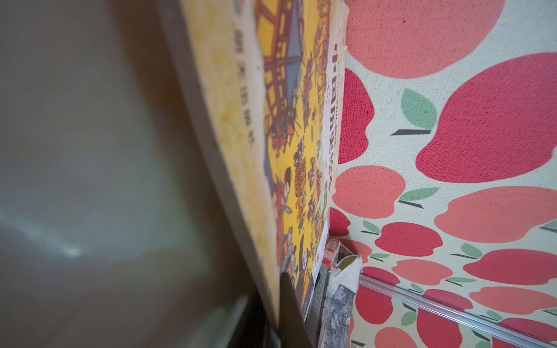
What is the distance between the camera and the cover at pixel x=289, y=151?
8.2 centimeters

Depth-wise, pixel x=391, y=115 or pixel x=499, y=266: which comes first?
pixel x=391, y=115

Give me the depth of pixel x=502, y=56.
18.2 centimeters

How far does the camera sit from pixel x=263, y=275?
6.8 centimeters

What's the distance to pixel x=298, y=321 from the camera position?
6.4 centimeters

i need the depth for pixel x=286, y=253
9.4 centimeters

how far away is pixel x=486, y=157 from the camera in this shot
26.0 centimeters

